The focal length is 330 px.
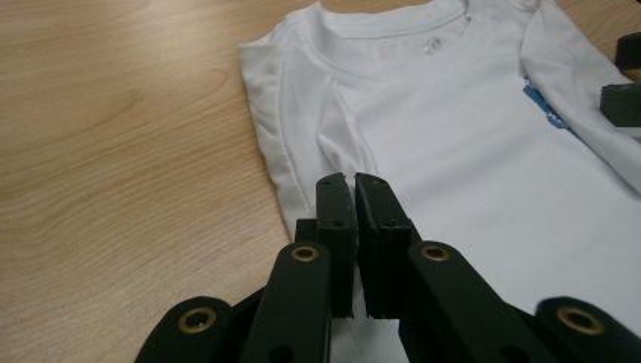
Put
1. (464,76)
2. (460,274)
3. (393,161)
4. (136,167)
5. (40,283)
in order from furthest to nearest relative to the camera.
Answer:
1. (464,76)
2. (393,161)
3. (136,167)
4. (40,283)
5. (460,274)

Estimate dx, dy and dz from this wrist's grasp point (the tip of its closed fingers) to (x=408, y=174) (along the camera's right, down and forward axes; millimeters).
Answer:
(32, -11, 41)

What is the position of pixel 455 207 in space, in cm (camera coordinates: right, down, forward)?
(6.2, 1.2, 15.0)

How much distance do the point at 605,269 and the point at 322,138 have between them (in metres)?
0.14

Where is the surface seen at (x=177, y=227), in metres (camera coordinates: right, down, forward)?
(-0.053, 0.017, 0.122)

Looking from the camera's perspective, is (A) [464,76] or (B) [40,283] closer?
(B) [40,283]

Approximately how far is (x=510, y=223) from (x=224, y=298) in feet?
0.42

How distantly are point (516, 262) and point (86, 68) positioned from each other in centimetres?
21.2

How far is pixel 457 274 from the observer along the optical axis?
0.212ft

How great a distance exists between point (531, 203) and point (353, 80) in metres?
0.11

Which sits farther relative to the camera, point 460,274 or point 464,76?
point 464,76

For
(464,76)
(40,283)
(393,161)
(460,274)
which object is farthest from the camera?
(464,76)

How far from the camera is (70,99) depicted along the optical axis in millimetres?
140

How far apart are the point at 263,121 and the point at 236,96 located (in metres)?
0.02

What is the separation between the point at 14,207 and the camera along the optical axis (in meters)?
0.12

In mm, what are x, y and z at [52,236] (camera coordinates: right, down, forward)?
(-93, 19, 113)

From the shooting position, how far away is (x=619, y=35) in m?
0.26

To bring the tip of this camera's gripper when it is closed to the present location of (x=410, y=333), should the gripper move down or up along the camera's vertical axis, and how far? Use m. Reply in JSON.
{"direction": "down", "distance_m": 0.027}

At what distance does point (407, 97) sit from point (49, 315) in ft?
0.58

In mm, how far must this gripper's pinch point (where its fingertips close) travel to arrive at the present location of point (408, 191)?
47

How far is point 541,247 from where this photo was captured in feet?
0.49

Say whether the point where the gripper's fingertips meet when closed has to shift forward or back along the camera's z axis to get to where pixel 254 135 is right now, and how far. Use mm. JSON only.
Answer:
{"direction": "forward", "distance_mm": 35}

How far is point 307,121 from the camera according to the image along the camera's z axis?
5.84 inches

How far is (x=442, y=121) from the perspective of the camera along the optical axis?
0.574 feet

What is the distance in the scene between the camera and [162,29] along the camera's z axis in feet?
0.56

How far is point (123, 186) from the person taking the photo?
0.13 m
